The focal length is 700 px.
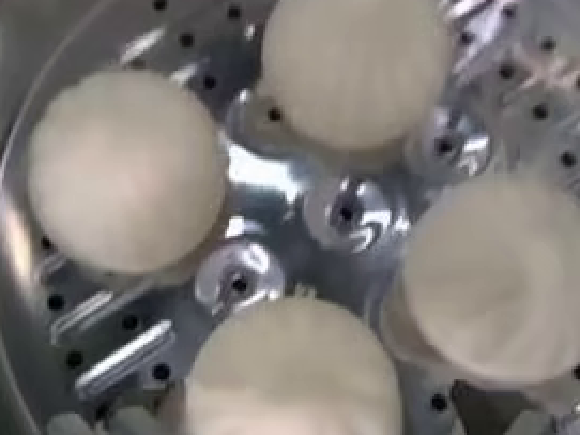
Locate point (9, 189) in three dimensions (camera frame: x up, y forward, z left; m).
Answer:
(0.011, 0.277, 0.111)

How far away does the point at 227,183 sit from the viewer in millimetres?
282

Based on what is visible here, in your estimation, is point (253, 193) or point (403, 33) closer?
point (403, 33)

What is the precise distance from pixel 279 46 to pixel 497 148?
9.9 cm

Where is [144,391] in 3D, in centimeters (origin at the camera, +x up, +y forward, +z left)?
(-6.4, 25.8, 5.4)

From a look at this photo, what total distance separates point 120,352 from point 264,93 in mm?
121

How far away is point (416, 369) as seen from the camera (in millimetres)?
266

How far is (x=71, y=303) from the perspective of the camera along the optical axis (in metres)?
0.271

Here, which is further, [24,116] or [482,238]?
[24,116]

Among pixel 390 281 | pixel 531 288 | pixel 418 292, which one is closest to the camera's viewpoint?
pixel 531 288

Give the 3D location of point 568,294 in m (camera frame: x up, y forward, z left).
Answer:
(-0.025, 0.224, -0.089)

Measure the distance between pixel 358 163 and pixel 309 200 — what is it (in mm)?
25

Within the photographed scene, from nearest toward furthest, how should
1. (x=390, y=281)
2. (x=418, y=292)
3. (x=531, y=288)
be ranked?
(x=531, y=288) < (x=418, y=292) < (x=390, y=281)

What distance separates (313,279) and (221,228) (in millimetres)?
42

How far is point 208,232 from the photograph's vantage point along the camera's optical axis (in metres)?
0.278

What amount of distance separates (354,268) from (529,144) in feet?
0.295

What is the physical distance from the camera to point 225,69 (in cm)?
30.3

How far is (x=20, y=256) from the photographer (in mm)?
273

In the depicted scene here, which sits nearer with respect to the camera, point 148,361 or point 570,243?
point 570,243

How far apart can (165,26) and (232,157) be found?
69mm

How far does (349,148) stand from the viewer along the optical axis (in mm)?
286

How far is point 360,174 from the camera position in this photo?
0.939ft

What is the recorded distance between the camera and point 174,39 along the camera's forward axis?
30.8 cm
